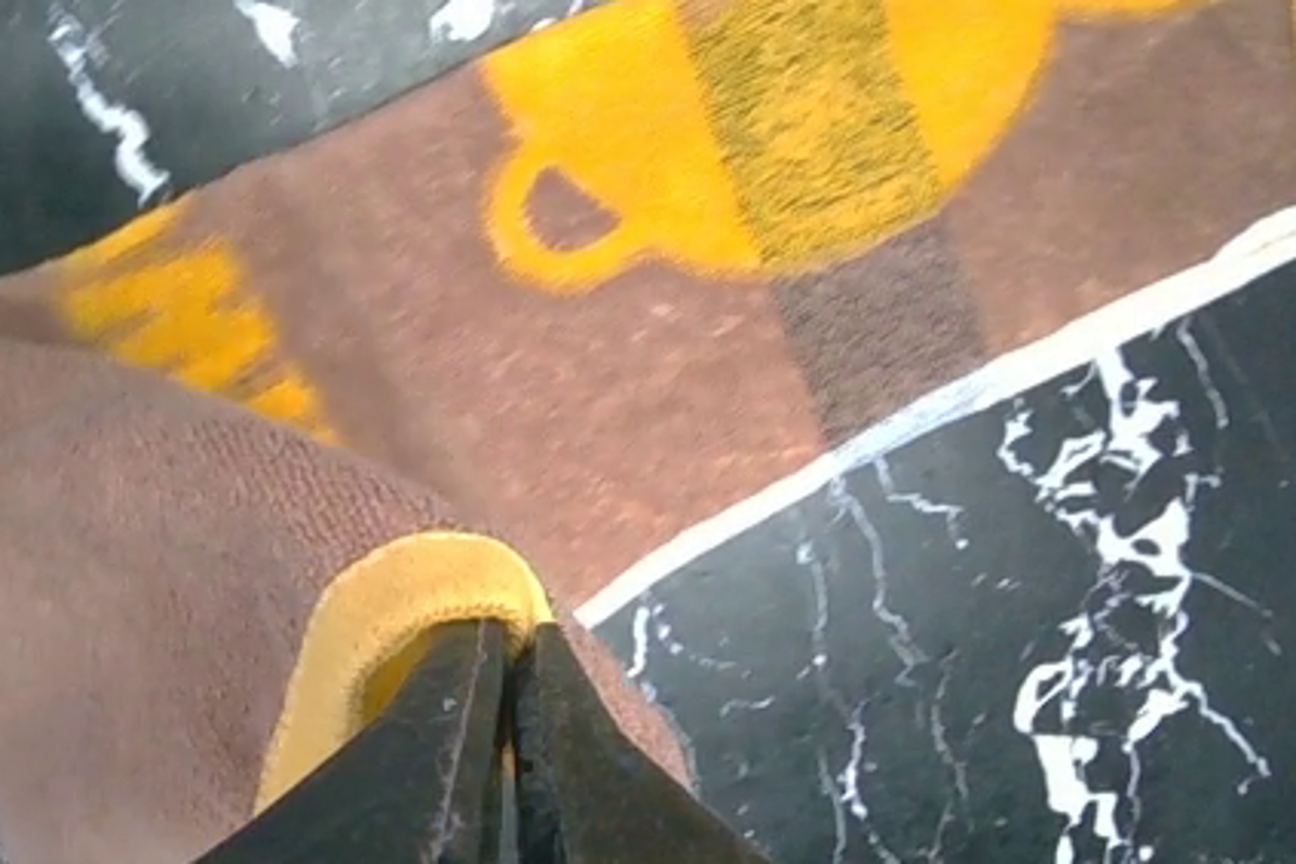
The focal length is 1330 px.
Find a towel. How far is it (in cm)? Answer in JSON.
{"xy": [470, 356], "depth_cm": 29.9}
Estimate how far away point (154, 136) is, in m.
0.277
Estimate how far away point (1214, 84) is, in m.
0.317
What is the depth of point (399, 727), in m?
0.101
